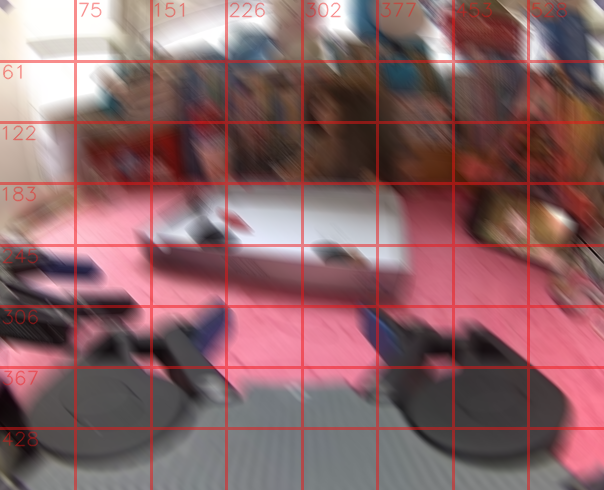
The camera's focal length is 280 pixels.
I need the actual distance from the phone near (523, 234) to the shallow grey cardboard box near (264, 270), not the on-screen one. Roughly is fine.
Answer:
332 mm
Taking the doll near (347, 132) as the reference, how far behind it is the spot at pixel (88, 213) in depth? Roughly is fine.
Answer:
80 mm
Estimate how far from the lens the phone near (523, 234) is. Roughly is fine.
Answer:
284 mm
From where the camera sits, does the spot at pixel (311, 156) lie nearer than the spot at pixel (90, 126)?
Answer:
Yes
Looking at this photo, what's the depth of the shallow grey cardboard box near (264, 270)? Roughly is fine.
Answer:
269 mm
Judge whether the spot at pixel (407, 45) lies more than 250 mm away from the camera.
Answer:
Yes
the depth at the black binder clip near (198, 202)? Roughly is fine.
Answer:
418 mm
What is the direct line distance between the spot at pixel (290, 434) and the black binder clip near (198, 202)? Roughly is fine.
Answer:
416 mm
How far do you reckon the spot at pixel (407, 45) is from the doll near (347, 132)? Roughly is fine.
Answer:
315 mm
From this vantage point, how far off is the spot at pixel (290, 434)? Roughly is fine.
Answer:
43 mm
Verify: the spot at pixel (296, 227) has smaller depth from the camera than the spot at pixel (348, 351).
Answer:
No
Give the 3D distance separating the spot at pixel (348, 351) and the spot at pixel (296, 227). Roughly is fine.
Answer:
218 mm
